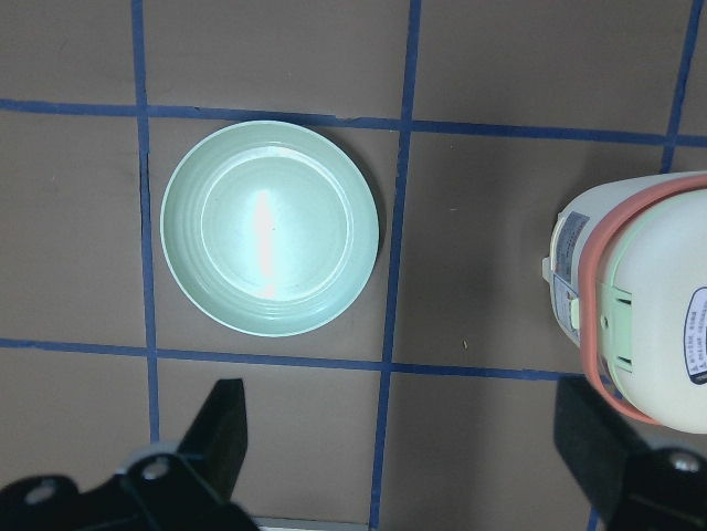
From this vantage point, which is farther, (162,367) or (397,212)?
(162,367)

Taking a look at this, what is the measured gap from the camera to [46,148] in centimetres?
48.6

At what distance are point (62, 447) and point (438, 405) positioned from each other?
398 millimetres

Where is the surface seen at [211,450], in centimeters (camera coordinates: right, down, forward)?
(-3.2, 4.0, 11.2)

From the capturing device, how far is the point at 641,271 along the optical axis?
0.31m

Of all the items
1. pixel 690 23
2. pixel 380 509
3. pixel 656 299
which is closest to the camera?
pixel 656 299

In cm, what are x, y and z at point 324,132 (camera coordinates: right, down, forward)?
(-3.0, -12.6, 47.6)

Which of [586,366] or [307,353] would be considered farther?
[307,353]

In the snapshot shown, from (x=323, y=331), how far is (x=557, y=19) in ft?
1.18

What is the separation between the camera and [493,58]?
0.46 m

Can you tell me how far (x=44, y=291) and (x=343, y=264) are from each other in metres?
0.30

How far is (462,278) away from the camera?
499 millimetres

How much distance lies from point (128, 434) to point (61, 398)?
0.257 feet

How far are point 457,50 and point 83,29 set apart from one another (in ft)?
1.12

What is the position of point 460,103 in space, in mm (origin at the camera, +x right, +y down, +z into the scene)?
(95, -151, 470)

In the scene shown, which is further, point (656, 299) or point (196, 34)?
point (196, 34)

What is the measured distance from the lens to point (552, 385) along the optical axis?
516mm

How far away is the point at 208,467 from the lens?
0.11m

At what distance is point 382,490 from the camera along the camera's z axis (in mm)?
540

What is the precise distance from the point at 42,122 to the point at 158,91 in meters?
0.12

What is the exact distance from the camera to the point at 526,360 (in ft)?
1.68

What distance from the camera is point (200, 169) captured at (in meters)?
0.48

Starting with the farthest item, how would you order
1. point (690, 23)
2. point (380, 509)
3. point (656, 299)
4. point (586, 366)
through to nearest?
1. point (380, 509)
2. point (690, 23)
3. point (586, 366)
4. point (656, 299)
